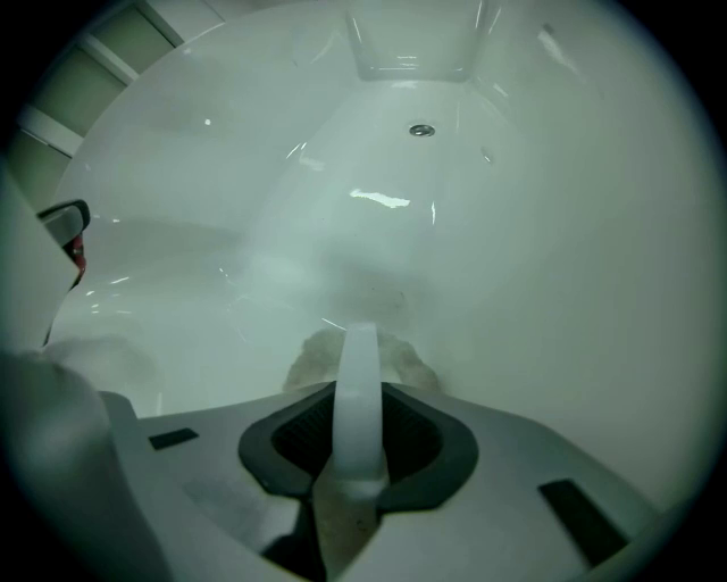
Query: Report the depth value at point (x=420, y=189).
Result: 29.4 cm.
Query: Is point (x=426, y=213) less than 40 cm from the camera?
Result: Yes.
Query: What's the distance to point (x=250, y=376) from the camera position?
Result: 29.5 cm.
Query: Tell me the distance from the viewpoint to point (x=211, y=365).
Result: 30.8 cm.
